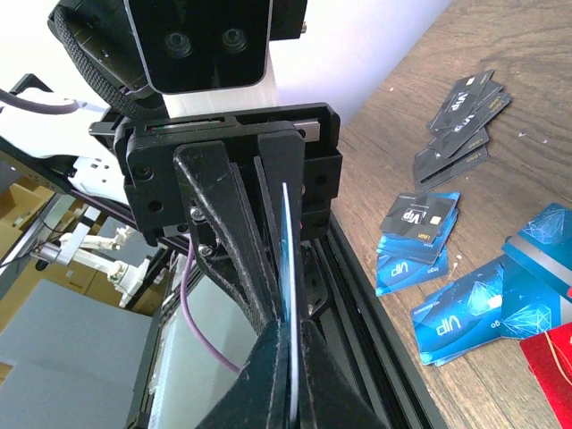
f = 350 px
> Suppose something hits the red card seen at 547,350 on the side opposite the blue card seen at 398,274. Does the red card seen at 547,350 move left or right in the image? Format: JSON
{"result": "left"}
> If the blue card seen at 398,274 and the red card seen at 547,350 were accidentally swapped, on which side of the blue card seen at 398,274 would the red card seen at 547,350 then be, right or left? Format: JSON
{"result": "left"}
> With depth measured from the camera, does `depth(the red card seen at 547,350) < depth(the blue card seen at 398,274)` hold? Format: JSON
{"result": "yes"}
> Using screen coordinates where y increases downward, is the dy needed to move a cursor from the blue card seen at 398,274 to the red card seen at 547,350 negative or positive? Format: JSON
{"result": "positive"}
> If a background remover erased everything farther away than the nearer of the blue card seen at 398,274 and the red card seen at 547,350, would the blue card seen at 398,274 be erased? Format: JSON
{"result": "yes"}
